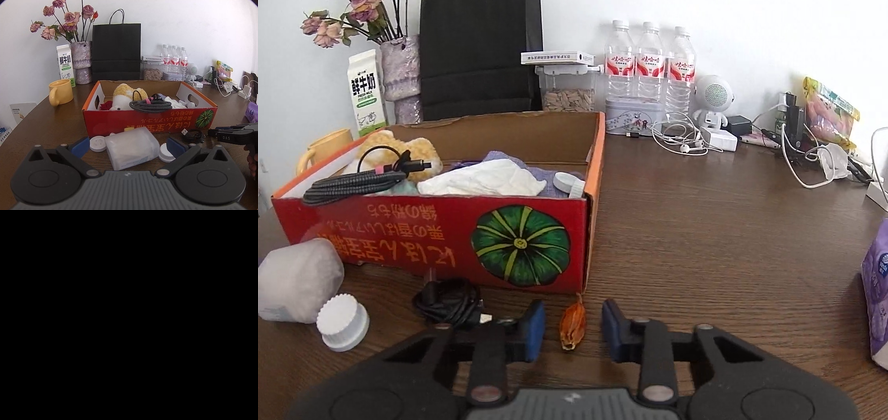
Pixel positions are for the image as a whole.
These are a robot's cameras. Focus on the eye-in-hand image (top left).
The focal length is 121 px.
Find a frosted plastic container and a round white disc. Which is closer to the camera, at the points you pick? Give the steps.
Frosted plastic container: pixel (130, 150), depth ≈ 18.6 cm
Round white disc: pixel (97, 143), depth ≈ 23.5 cm
Comparison: 18.6 < 23.5
Answer: frosted plastic container
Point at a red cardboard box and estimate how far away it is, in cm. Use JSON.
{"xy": [145, 121], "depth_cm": 24.7}
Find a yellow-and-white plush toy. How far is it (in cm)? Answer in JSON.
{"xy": [127, 96], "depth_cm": 31.1}
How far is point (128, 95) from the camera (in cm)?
31.4
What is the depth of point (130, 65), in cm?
60.0
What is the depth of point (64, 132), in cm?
27.4
